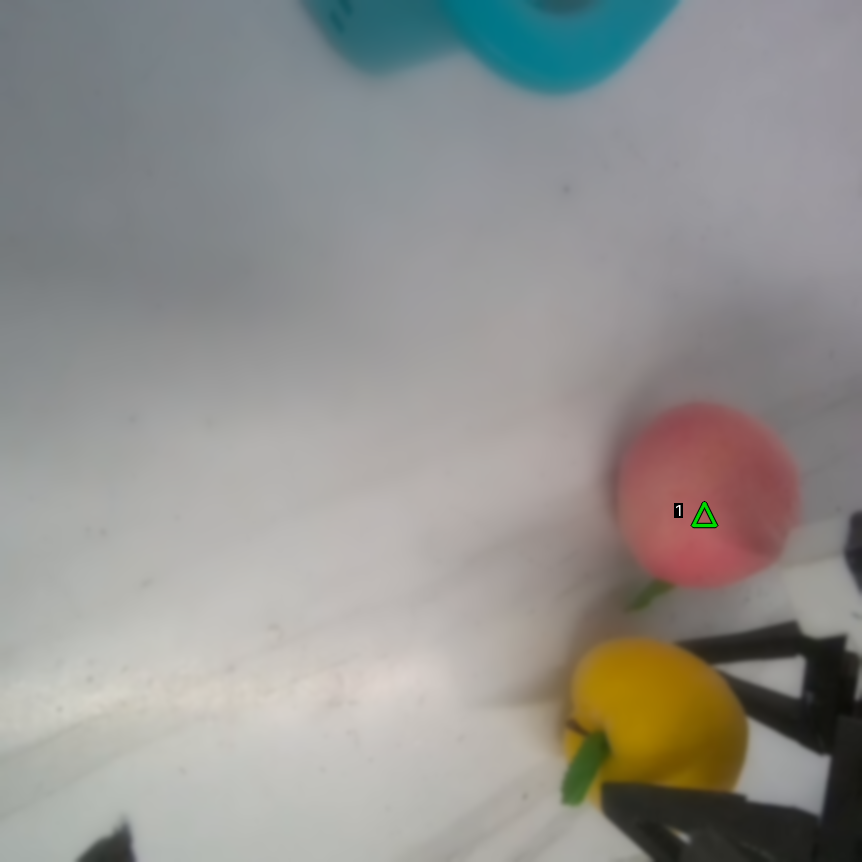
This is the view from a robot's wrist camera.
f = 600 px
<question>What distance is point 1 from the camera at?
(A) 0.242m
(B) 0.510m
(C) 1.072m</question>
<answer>A</answer>
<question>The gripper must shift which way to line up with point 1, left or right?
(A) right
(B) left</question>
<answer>A</answer>
